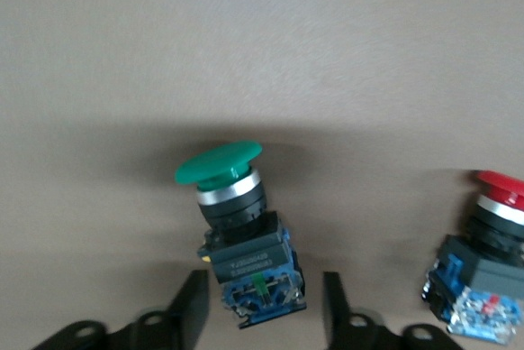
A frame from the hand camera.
What distance is the green-capped button at (235, 234) from the camera at? Use a full sentence.

The picture puts the green-capped button at (235, 234) at a depth of 5.9 inches.

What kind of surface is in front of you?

A plain, greyish-beige surface.

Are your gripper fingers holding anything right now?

No, they're empty.

Looking at this wrist-camera photo, should the end effector go up or down to be pointed right at the green-capped button at (235, 234)? Use a full sentence.

As shown by the wrist cam, the gripper reaches the green-capped button at (235, 234) in aim by moving up.

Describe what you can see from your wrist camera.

Two mushroom-style push buttons lie on a plain surface, a green-capped one near the middle and a red-capped one at the right edge. Both have a silver collar, a dark body and a translucent blue base. Two black gripper fingers reach in from the bottom of the view.

How big is the gap between the gripper tips and the red-capped button at (497, 253)? Reply in plain English.

Straight-line range from the fingertips to the red-capped button at (497, 253): 4.4 inches.

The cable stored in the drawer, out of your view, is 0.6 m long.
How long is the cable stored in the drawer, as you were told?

0.6 m

Q: lateral offset of the green-capped button at (235, 234) from the end effector's fingertips. Use a full sentence.

The left/right gap between the gripper fingers and the green-capped button at (235, 234) measures 0.5 inches to the left.

